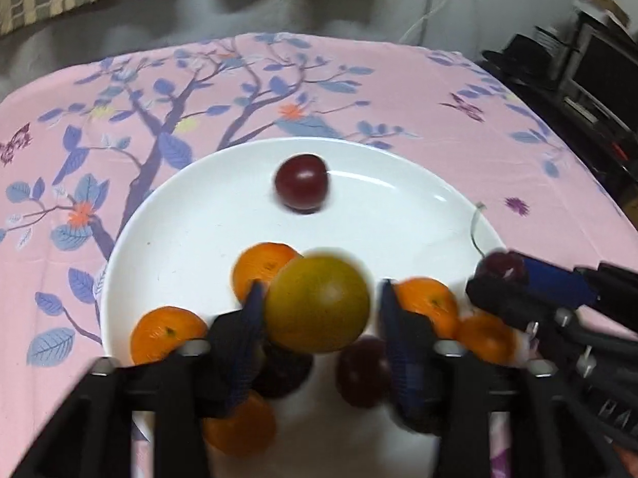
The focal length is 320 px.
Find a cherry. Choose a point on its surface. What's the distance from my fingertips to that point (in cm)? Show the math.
Where the fingertips would meet: pixel (320, 293), depth ≈ 13.1 cm
Cherry: pixel (300, 182), depth ≈ 21.8 cm
Ahead = object depth - fingertip depth = 21.8 - 13.1 = 8.7 cm
Right of the fingertips ≈ -1.4 cm
Down from the fingertips ≈ -5.5 cm
Straight-line distance = √(ahead² + right² + down²) = √(8.7² + (-1.4)² + (-5.5)²) = 10.4 cm
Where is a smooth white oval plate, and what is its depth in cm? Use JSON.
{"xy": [338, 460], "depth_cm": 12.4}
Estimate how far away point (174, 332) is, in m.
0.127
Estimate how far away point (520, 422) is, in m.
0.053
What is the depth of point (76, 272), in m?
0.173
